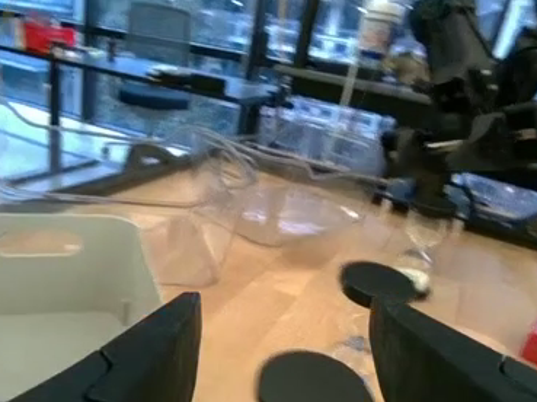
**the move, not forward, that aims the claw at the black-topped timer at 313,396?**
Right by 1.8cm, down by 6.7cm.

**tcp to the black-topped timer at 313,396 along the approach axis, how far**
5.3cm.

